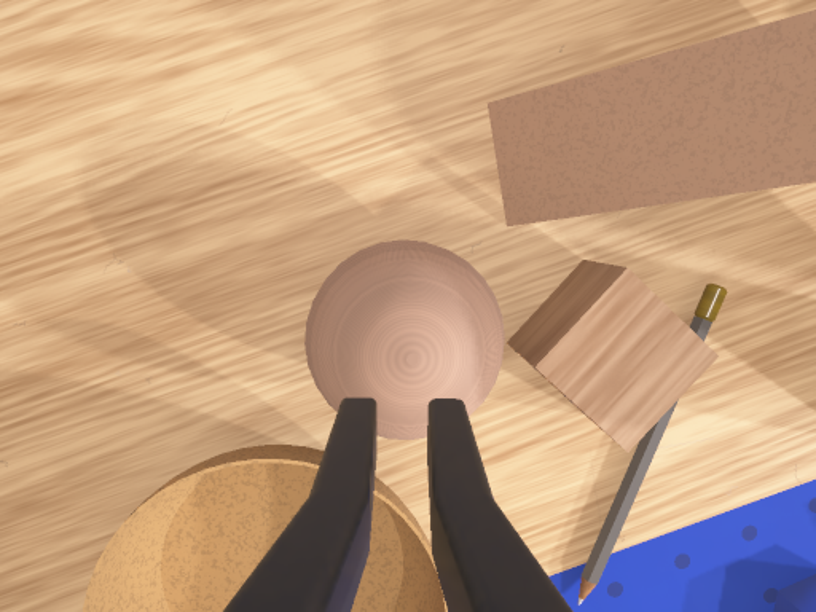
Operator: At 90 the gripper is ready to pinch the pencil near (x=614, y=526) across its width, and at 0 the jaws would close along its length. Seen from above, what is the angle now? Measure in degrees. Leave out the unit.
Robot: 69
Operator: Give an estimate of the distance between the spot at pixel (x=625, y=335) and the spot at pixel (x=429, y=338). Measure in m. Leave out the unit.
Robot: 0.07
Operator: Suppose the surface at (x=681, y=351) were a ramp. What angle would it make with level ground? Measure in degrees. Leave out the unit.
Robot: 0
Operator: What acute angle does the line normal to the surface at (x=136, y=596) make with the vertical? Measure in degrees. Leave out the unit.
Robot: 67
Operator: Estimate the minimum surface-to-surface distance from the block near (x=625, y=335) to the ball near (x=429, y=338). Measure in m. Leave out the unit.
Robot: 0.01
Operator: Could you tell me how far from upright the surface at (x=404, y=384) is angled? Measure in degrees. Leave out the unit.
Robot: 77
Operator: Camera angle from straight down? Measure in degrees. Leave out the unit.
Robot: 8
